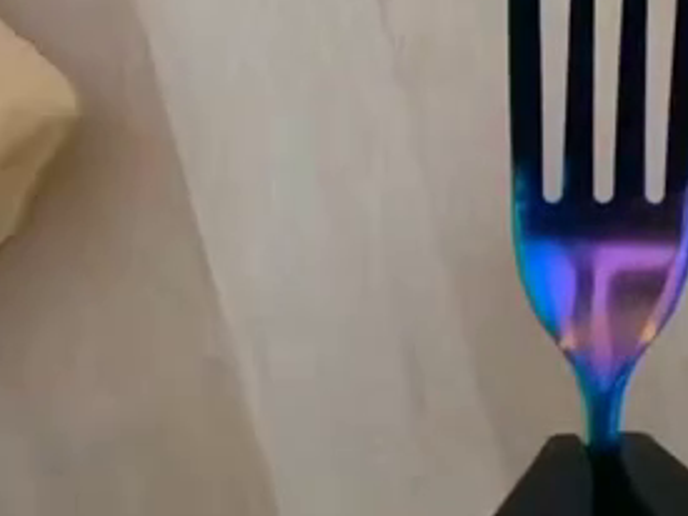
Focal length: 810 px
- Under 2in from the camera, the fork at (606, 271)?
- no
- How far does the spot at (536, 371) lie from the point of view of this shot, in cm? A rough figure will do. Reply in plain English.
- The camera sees the spot at (536, 371) at a depth of 15cm.
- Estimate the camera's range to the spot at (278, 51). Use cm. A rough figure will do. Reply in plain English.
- Seen from the camera, the spot at (278, 51) lies at a depth of 17cm.
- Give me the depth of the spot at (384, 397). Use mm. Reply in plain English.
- Measured from the camera, the spot at (384, 397) is 159mm away.
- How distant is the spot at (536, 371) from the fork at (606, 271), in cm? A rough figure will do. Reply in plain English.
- The vector from the fork at (606, 271) to the spot at (536, 371) has a length of 6cm.
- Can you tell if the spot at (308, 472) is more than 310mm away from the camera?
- no
